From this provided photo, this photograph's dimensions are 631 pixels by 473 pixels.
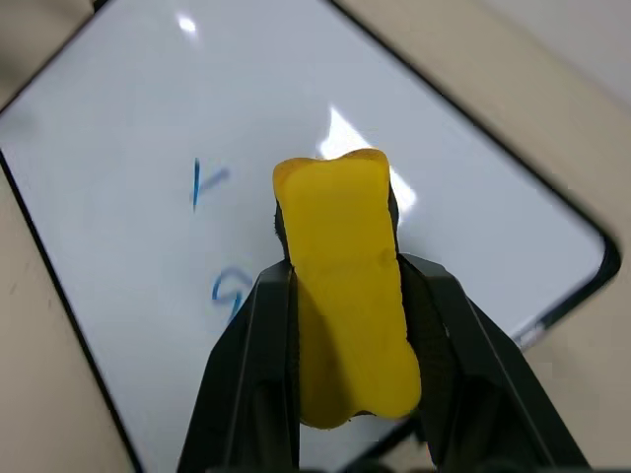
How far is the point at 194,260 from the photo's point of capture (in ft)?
0.58

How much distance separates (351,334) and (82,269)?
167 mm

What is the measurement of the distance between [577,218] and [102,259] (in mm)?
206

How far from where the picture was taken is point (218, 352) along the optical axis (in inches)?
2.66

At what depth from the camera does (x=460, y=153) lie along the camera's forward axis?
0.15 metres

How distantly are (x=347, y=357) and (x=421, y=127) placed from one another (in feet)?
0.38

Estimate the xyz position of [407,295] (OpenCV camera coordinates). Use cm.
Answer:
(2.2, 1.3, 8.7)

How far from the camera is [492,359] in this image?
0.06m

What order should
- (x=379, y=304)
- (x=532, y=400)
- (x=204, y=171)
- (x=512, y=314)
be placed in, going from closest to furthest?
(x=532, y=400), (x=379, y=304), (x=512, y=314), (x=204, y=171)

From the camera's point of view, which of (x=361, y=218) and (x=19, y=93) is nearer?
(x=361, y=218)

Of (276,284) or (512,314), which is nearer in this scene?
(276,284)

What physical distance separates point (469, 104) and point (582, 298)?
0.09 meters

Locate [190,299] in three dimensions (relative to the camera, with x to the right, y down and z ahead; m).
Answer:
(-0.054, 0.028, 0.174)

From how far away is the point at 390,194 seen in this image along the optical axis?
9.7 cm

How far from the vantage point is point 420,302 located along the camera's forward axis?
80 mm

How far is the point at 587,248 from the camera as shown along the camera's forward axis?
0.13 m

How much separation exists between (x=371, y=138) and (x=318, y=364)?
11.1cm

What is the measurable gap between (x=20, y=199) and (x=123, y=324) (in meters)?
0.10

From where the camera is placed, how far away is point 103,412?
0.577 feet

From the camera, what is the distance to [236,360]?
6.6cm

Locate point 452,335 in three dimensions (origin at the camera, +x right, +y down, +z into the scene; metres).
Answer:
(0.024, 0.017, 0.067)

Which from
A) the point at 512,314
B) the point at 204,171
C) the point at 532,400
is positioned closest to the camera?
the point at 532,400

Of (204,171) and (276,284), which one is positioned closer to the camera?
(276,284)
